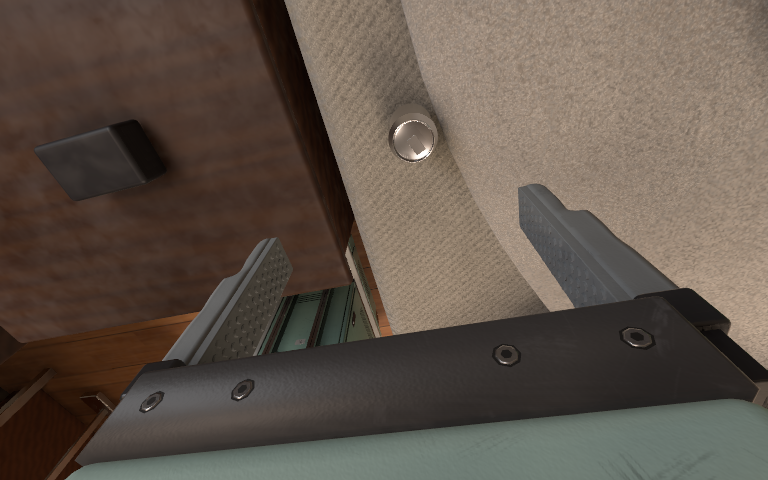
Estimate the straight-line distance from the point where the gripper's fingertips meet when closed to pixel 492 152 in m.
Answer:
0.35

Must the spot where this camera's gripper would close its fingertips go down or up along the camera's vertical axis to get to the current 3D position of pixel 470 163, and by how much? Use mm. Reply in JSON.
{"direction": "up", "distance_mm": 106}

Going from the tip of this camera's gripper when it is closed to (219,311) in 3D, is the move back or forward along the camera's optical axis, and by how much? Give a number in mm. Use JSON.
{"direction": "back", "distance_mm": 41}

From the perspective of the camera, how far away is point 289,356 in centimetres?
6.8

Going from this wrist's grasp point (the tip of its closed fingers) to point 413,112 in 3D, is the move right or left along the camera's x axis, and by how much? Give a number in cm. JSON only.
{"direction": "right", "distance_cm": 3.2}

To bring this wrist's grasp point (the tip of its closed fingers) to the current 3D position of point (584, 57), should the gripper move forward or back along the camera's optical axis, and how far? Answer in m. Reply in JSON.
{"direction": "forward", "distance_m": 0.219}

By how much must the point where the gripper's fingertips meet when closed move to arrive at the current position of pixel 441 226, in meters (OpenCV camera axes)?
(0.101, -0.021, 0.451)

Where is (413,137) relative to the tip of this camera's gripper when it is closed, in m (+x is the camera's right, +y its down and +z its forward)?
(0.032, -0.128, 0.265)

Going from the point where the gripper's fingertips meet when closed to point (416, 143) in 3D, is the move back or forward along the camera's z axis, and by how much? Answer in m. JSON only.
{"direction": "forward", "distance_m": 0.269}

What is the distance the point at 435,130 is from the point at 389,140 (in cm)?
6.1

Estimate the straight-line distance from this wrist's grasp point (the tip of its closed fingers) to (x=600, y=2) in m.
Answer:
0.38

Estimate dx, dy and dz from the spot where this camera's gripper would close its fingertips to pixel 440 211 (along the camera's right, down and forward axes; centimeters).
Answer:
(9.7, -4.8, 43.5)

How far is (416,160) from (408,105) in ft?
0.32

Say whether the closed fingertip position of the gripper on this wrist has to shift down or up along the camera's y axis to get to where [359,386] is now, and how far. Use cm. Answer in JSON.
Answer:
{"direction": "down", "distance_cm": 3.0}

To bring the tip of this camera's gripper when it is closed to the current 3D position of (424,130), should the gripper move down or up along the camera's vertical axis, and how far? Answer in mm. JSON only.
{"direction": "up", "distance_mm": 135}

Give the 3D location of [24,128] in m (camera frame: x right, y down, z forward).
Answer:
(-0.572, -0.177, 0.516)

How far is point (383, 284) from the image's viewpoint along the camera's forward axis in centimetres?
68.6

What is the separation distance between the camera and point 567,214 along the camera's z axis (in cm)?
11.0

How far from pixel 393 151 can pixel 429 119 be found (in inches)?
2.40

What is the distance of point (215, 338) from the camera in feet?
0.33
